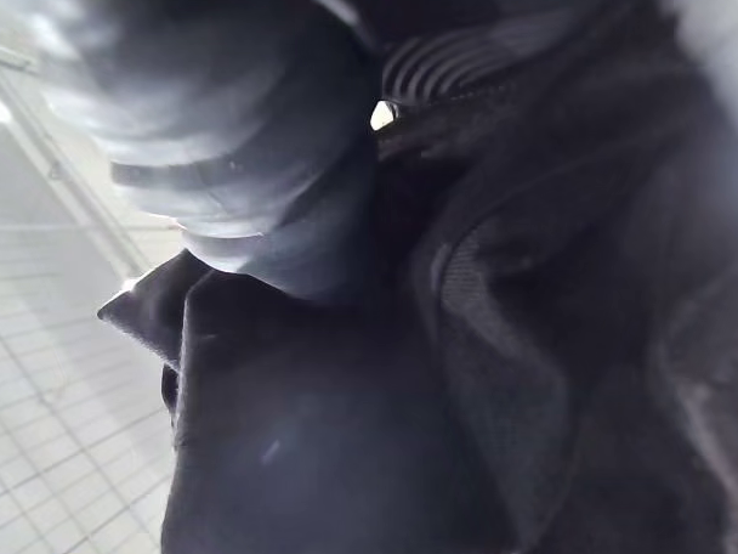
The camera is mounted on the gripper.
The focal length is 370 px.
Question: Point x=720, y=23 is how far from the camera (cm)? Format: JSON
Answer: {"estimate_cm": 7.1}

Question: How far is it from point x=160, y=213 over to point x=182, y=123 (cm)? Format: JSON
Answer: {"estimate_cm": 1.9}

Question: What depth would a depth sensor at the camera report for point x=418, y=66 (cm)? Format: JSON
Answer: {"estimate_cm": 6.7}

Question: Farther one, point x=182, y=123 or point x=713, y=82? Format: JSON
Answer: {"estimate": "point x=713, y=82"}

Question: From the camera, how far is point x=160, y=213 (cm)? Format: JSON
Answer: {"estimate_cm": 4.9}

